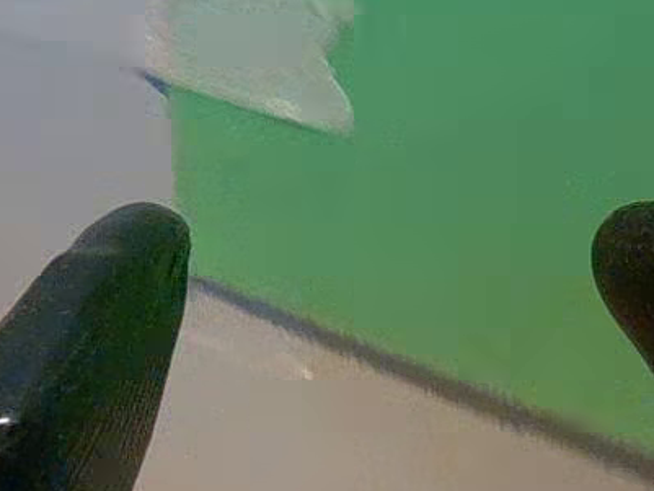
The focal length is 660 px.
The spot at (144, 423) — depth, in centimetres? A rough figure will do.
8 cm.

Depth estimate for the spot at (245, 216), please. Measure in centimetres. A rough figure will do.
27 cm.

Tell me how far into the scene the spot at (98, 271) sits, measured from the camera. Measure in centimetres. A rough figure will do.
8 cm.

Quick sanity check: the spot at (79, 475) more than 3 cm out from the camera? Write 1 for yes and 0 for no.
1

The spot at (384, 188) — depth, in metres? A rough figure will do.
0.23 m.

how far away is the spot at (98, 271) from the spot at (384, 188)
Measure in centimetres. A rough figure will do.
16 cm.

